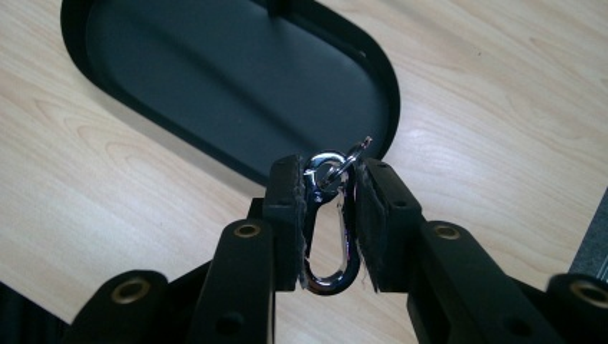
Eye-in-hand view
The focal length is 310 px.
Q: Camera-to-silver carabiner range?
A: roughly 266 mm
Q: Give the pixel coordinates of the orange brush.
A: not found
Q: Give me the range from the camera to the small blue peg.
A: not in frame
